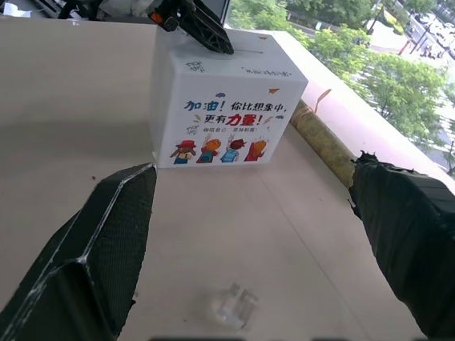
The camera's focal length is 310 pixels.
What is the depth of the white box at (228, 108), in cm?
45.9
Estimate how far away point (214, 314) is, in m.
0.304
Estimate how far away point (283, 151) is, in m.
0.541
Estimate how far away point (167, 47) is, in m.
0.392
